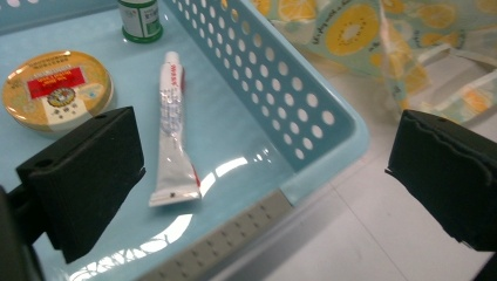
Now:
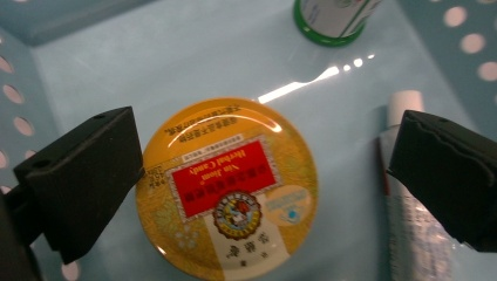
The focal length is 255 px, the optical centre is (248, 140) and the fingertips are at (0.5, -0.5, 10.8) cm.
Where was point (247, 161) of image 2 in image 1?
[71, 75]
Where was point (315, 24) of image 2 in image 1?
[129, 30]
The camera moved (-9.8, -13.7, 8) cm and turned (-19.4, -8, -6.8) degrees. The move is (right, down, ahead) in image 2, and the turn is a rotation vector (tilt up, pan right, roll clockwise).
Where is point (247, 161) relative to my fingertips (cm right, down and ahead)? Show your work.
Same point in image 1: (71, 75)
Lens distortion: small
Corrected for the turn = (71, 75) rotated by (19.4, 8, 6.8) degrees = (110, -41)
Disparity in y = -41 - 161 = -202 px
Pixels from centre = -41 - 140 = -181 px
Depth = (focal length * move down - pixels from centre * move ahead) / disparity = (255 * (-13.7) - (-181) * 8) / (-202) = (-3493.5 - (-1448)) / (-202) = -2045.5 / (-202) = 10.1 cm
Right of the camera = (x - centre x) * depth / focal length = (247 - 248) * 10.1 / 255 = 0.0 cm
Down from the camera = (y - centre y) * depth / focal length = (161 - 140) * 10.1 / 255 = 0.8 cm
Offset = (right, down, depth) - fingertips = (0.0, 0.8, 10.1) - (0.5, -0.5, 10.8) = (-0.5, 1.3, -0.7) cm
If I closed now, would that point be between the fingertips? maybe
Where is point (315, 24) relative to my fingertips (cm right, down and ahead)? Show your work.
Same point in image 1: (129, 30)
Lens distortion: small
Corrected for the turn = (129, 30) rotated by (19.4, 8, 6.8) degrees = (168, -100)
Disparity in x = 168 - 315 = -147 px
Pixels from centre = 168 - 248 = -80 px
Depth = (focal length * move right - pixels from centre * move ahead) / disparity = (255 * (-9.8) - (-80) * 8) / (-147) = (-2499 - (-640)) / (-147) = -1859 / (-147) = 12.6 cm
Right of the camera = (x - centre x) * depth / focal length = (315 - 248) * 12.6 / 255 = 3.3 cm
Down from the camera = (y - centre y) * depth / focal length = (24 - 140) * 12.6 / 255 = -5.7 cm
Offset = (right, down, depth) - fingertips = (3.3, -5.7, 12.6) - (0.5, -0.5, 10.8) = (2.8, -5.2, 1.8) cm
If I closed now, would that point be between the fingertips? no
